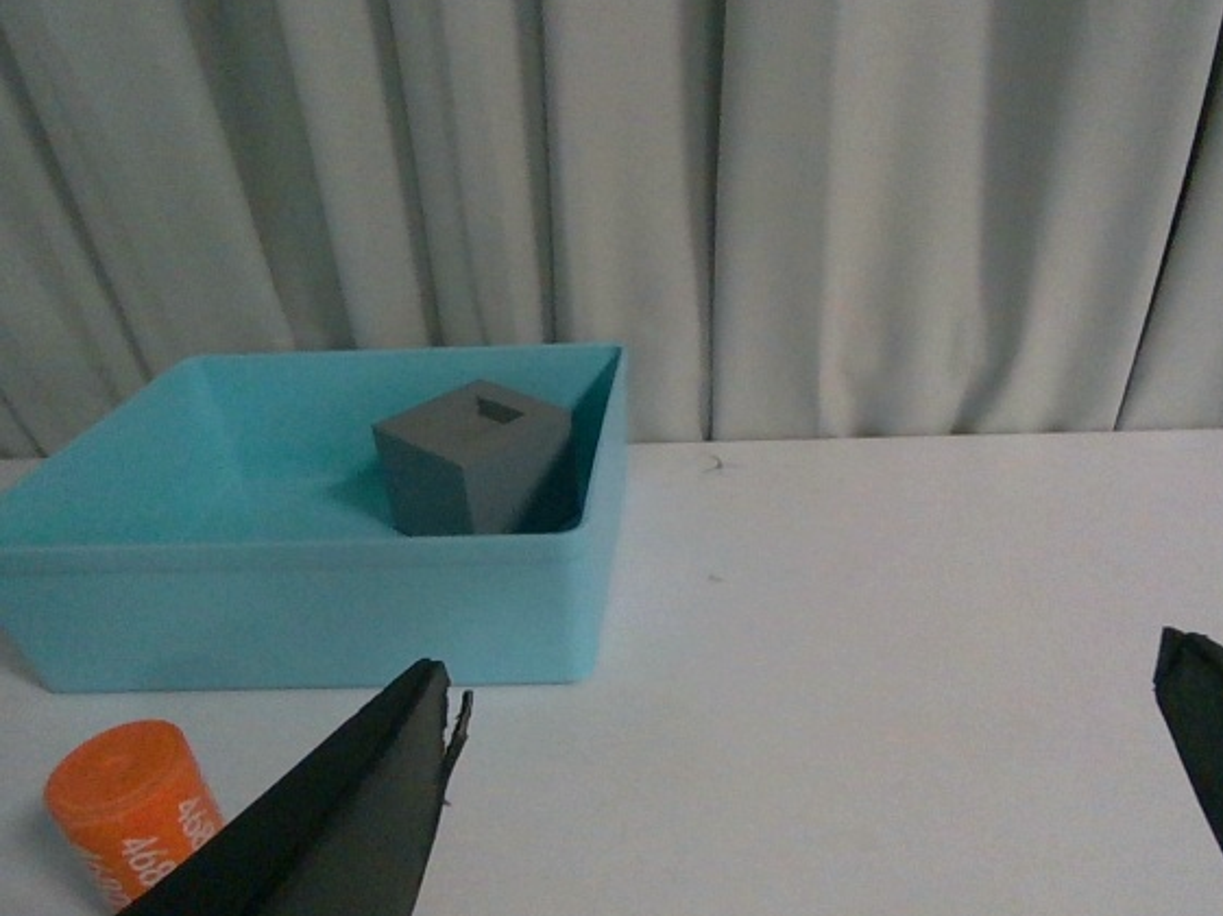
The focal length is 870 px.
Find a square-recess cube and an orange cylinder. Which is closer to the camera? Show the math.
Square-recess cube: at (476, 459), depth ≈ 50.7 cm
Orange cylinder: at (134, 803), depth ≈ 31.2 cm
Compare the depths: 31.2 < 50.7
Closer to the camera: orange cylinder
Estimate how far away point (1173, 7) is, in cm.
50.9
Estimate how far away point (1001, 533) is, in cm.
58.0
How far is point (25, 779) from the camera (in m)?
0.42
